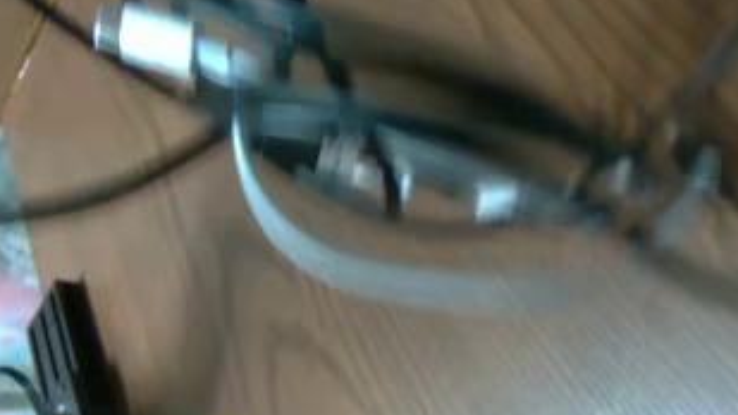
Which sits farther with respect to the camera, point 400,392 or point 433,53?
point 433,53

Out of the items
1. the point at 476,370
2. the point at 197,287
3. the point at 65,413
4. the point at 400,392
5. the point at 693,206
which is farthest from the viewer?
the point at 65,413

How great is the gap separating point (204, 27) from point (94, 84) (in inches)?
22.22

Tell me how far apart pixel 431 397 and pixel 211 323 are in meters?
0.207

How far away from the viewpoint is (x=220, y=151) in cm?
57.2

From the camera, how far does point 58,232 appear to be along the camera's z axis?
759mm

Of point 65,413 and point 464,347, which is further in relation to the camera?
point 65,413

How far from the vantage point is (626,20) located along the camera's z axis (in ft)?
1.091

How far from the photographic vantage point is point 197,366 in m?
0.533

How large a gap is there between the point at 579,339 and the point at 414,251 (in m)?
0.112

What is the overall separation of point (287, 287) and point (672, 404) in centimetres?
25.6

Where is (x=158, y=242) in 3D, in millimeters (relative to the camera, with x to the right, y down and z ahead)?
(-154, 26, 610)

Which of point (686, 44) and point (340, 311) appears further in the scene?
point (340, 311)

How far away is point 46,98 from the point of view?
33.87 inches

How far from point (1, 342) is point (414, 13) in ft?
3.184

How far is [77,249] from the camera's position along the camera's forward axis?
71.9 cm

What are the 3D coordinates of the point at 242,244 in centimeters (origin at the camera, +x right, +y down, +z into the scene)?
(-8.0, 2.4, 52.5)

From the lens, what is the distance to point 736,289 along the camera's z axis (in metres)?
0.271

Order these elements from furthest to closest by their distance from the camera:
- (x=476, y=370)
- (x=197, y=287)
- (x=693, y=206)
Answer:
(x=197, y=287)
(x=476, y=370)
(x=693, y=206)

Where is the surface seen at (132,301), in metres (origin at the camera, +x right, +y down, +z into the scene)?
(-0.176, 0.072, 0.621)

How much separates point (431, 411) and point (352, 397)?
5.7 centimetres

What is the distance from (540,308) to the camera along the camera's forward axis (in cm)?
33.5

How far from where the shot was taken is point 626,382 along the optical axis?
29.6cm
